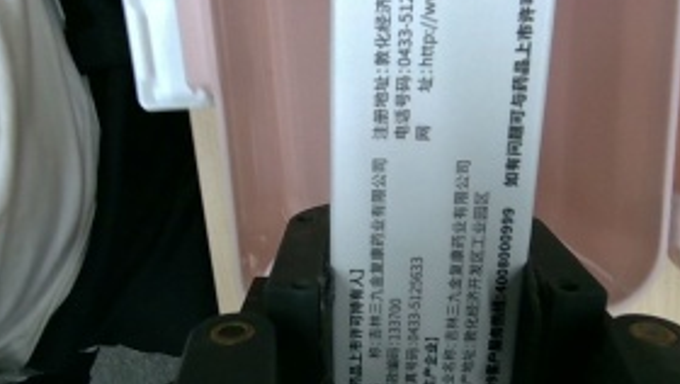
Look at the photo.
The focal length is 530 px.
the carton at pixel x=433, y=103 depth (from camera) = 7.7 centimetres
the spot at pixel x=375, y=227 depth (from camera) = 8.1 centimetres
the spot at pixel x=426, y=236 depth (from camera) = 8.1 centimetres
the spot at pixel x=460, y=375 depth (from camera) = 8.5 centimetres
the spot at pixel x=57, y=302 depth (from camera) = 36.5 centimetres
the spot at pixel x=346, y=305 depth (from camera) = 8.5 centimetres
